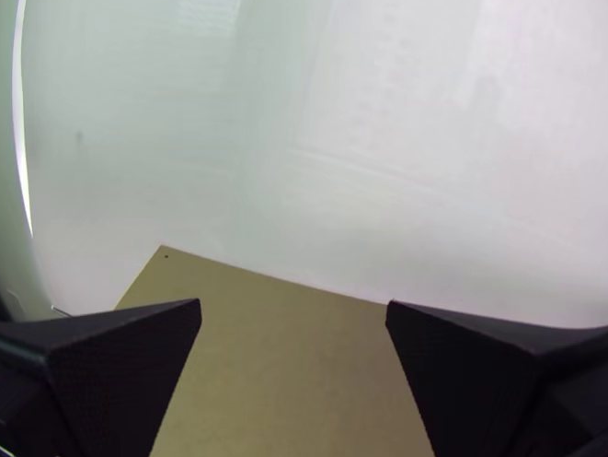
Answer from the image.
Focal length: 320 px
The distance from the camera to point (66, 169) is 484mm.
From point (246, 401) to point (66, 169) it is 528mm.
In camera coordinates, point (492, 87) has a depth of 379mm.
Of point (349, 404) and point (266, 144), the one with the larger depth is point (266, 144).
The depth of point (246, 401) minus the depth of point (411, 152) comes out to -99mm.
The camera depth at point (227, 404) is 334mm.
